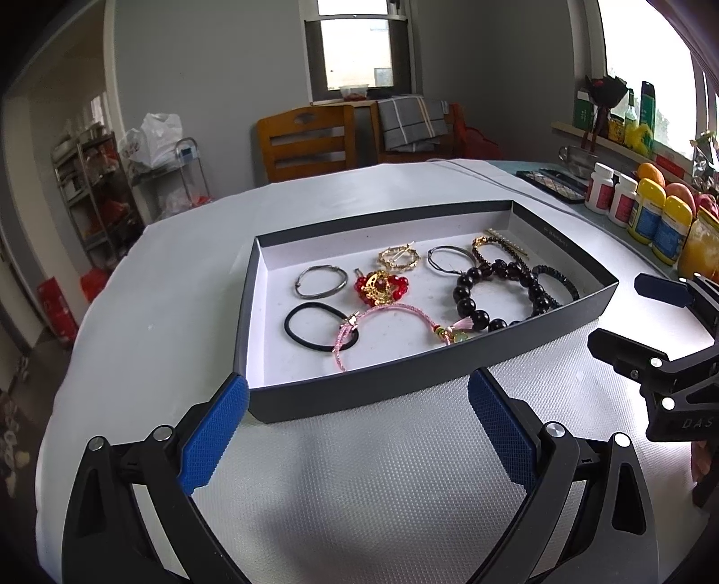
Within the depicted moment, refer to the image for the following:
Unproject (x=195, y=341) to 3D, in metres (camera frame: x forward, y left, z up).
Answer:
(0.205, 0.141, -0.038)

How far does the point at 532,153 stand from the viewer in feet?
2.910

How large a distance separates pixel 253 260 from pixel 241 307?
0.222 feet

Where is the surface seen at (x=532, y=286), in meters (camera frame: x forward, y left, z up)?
(0.202, -0.146, 0.009)

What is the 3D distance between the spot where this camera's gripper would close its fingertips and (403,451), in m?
0.055

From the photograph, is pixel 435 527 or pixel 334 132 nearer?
pixel 435 527

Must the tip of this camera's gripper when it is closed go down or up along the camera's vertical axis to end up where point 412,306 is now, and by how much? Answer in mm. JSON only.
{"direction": "up", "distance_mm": 28}

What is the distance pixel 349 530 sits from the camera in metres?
0.100

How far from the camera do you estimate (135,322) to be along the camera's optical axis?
0.229 meters

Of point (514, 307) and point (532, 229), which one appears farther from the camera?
point (532, 229)

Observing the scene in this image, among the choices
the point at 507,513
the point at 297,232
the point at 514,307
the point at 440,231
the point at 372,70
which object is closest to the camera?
the point at 507,513

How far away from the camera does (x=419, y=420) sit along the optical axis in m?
0.146

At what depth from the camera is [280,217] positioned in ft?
1.240

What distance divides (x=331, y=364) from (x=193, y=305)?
164 mm

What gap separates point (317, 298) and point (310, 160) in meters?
1.079

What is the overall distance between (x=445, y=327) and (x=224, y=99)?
49.86 inches

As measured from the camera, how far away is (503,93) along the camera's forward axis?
34.53 inches

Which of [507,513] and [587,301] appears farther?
[587,301]

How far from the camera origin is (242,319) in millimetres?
164

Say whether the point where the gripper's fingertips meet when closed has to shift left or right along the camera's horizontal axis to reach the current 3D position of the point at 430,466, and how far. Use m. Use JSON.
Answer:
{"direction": "right", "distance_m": 0.038}

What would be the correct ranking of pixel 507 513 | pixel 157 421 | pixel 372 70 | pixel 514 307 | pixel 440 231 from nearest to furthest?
1. pixel 507 513
2. pixel 157 421
3. pixel 514 307
4. pixel 440 231
5. pixel 372 70

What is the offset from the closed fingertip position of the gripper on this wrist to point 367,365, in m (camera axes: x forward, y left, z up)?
(0.046, -0.006, -0.009)

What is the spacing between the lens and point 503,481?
10.9 centimetres

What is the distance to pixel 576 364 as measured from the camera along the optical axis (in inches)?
6.11

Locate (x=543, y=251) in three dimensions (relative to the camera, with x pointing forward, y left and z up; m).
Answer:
(0.250, -0.199, 0.049)

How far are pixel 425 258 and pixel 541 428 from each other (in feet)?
0.705

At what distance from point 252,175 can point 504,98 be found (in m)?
1.230
